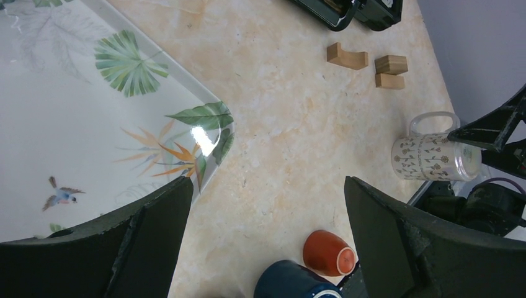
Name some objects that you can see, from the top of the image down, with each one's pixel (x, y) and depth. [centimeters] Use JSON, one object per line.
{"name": "wooden block", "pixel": [335, 54], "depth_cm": 43.5}
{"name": "wooden block", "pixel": [389, 64], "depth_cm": 49.4}
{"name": "wooden block", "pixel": [382, 80], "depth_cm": 50.7}
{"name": "white floral tray", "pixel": [95, 117], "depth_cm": 26.8}
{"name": "orange cup", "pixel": [326, 254], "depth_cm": 37.2}

